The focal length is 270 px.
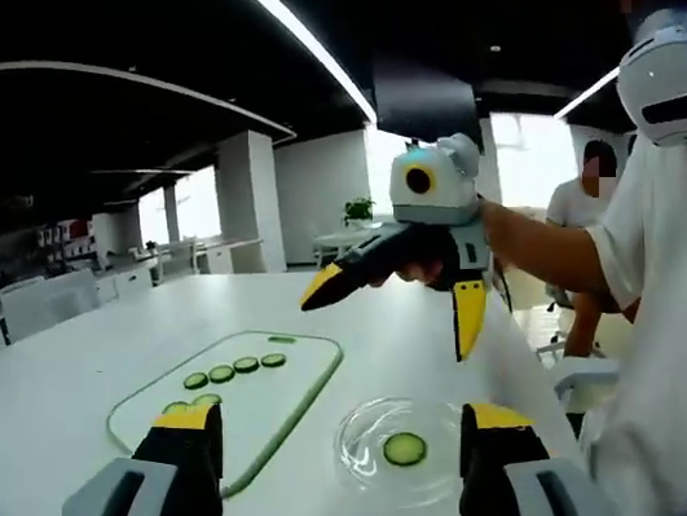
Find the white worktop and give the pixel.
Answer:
(60, 392)

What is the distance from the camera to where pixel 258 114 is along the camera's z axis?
359.2 centimetres

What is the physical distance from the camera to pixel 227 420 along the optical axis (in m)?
0.205

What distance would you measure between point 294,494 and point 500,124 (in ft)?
17.856

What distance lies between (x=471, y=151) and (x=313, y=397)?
28.0cm

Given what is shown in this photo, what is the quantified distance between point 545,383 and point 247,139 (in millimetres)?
4736

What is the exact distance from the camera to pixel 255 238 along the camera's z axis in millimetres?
4252

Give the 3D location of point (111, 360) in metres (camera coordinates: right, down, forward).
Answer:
(-0.395, 0.166, 0.315)

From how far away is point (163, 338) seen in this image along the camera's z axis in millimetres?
414

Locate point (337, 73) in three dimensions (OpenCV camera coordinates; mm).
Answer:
(-64, -2051, 2523)

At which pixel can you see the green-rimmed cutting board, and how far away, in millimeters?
[238,395], 248 millimeters

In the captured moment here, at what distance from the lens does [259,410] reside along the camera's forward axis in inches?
8.81

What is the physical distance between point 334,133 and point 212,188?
8.726ft

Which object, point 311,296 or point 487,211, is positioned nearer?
point 311,296

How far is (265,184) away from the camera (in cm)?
445.8

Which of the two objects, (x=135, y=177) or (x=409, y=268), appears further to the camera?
(x=135, y=177)

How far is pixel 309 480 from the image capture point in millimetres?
145

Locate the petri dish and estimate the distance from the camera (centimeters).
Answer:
(399,446), 16.7 centimeters

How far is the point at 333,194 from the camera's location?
200.46 inches

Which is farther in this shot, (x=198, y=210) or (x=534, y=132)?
(x=198, y=210)
